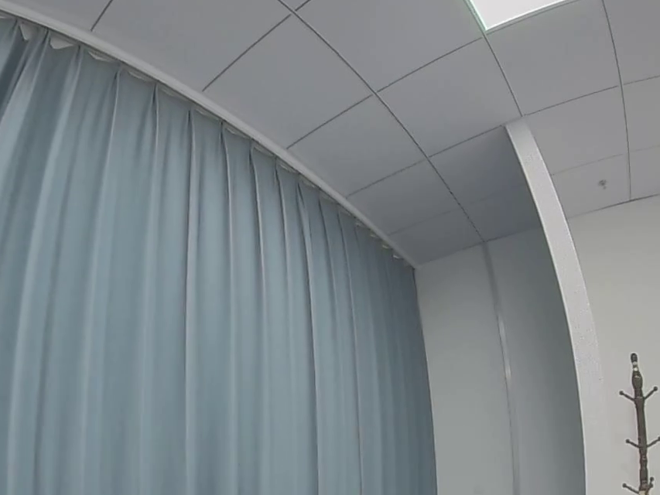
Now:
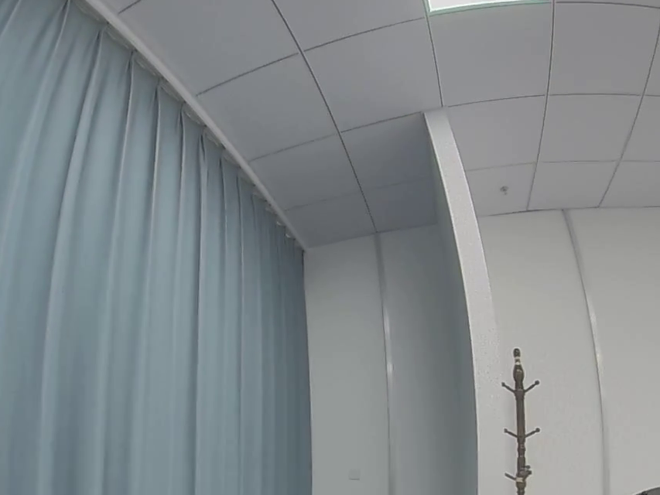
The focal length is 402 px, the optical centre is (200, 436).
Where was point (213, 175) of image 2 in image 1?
[315, 218]
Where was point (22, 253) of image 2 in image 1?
[159, 334]
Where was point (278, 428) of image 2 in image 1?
[398, 450]
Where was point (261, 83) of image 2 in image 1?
[343, 126]
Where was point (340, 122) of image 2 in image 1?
[425, 147]
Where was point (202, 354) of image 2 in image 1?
[319, 392]
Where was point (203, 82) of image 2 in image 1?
[290, 135]
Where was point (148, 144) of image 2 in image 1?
[250, 205]
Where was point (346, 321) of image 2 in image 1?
[462, 335]
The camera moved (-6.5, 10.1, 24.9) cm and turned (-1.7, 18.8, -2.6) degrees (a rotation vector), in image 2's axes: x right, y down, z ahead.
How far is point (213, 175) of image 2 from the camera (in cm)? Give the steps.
Same point in image 1: (315, 218)
Lens distortion: too large to triangulate
Depth by eye ~ 196.9 cm
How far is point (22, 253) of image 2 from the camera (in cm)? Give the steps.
Same point in image 1: (159, 334)
Lens distortion: too large to triangulate
Depth by eye ~ 103.0 cm
